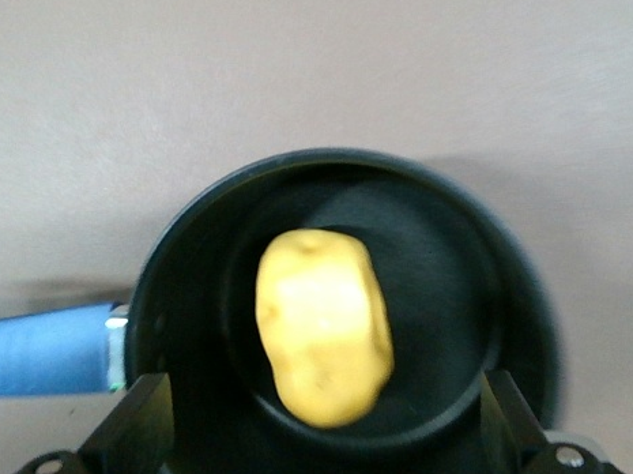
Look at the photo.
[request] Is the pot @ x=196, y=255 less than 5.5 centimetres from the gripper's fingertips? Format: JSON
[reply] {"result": false}
